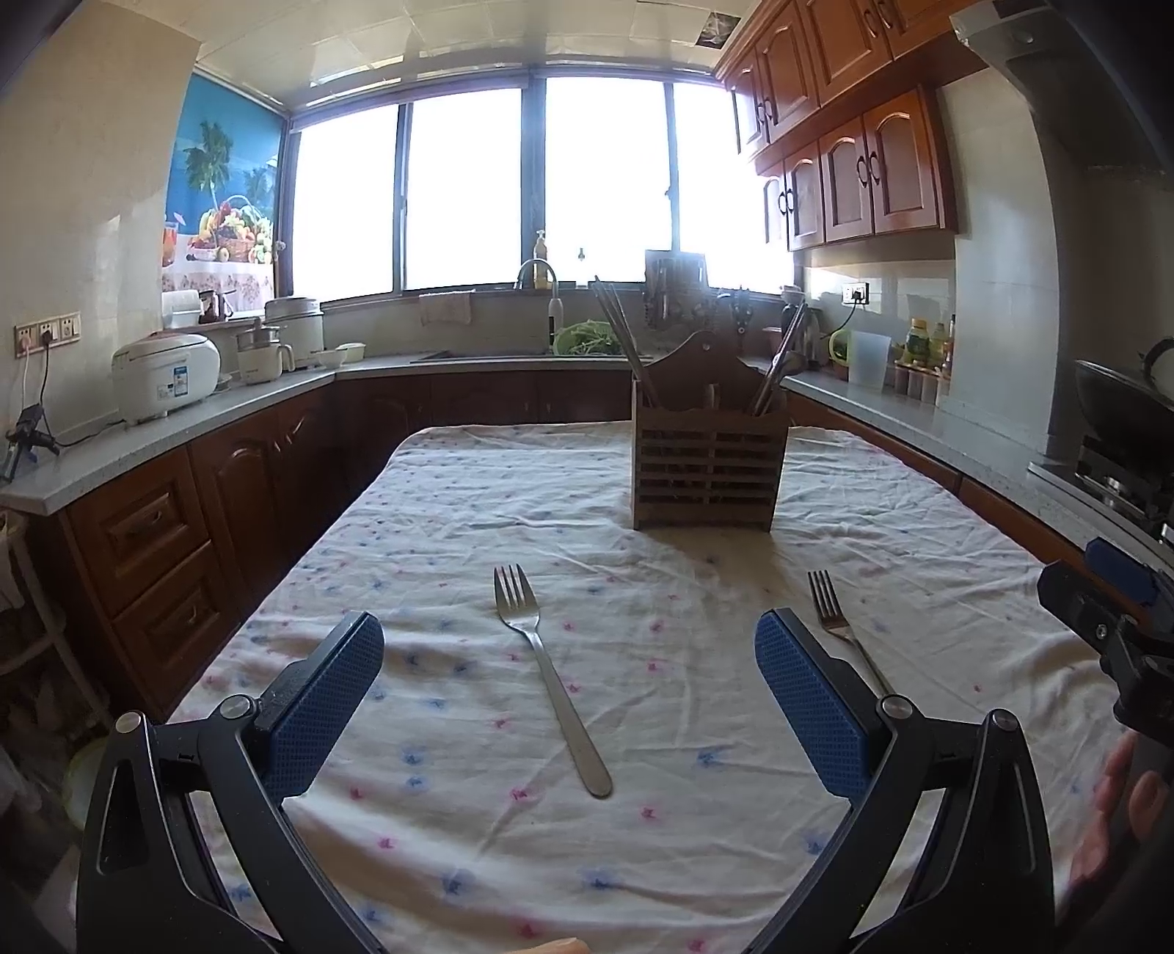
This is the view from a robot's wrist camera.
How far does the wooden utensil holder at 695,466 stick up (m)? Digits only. 0.105
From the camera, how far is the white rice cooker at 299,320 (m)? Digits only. 1.490
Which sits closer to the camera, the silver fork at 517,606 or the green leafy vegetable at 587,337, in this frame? silver fork
